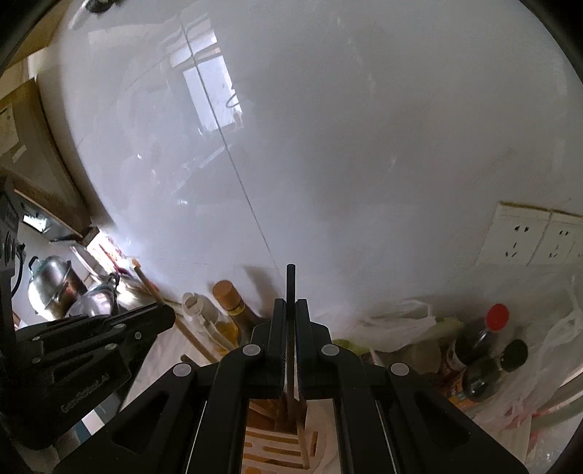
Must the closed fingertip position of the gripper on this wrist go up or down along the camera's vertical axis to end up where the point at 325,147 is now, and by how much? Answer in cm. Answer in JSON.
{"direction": "up", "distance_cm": 11.9}

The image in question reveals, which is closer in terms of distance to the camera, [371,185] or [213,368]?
[213,368]

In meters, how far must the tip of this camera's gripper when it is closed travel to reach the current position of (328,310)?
0.234

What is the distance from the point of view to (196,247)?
12.91 inches

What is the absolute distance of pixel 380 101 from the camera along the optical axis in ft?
0.422

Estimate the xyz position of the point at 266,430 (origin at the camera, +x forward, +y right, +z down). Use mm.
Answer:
(186, -28, 199)

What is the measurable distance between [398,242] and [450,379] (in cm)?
23.5

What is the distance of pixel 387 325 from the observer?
10.84 inches

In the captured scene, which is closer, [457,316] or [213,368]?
[213,368]

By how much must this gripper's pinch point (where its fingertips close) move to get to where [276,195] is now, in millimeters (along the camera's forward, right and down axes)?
(90, -16, -88)

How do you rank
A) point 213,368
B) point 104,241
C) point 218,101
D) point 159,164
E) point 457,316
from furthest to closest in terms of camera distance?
point 104,241, point 457,316, point 159,164, point 218,101, point 213,368

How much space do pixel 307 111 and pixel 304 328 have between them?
152 millimetres

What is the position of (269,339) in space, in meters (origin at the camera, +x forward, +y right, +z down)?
(0.087, -0.009, 0.037)

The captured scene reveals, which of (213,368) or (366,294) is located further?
(366,294)

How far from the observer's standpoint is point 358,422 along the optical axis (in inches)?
1.69

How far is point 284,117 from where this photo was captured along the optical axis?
0.159 m

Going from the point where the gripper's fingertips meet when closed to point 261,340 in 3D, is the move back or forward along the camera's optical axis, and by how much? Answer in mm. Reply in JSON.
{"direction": "back", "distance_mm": 39}

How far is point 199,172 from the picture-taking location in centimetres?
22.2

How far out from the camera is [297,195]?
21.2cm

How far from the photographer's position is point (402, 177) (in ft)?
0.546

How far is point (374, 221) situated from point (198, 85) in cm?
21.1

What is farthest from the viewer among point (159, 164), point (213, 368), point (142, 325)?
point (159, 164)

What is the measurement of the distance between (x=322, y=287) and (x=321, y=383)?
0.243m

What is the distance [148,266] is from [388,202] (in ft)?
1.659

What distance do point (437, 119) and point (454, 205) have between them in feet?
0.267

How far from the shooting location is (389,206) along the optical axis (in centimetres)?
19.0

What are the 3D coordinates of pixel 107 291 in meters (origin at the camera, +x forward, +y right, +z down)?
(0.502, -0.557, 0.132)
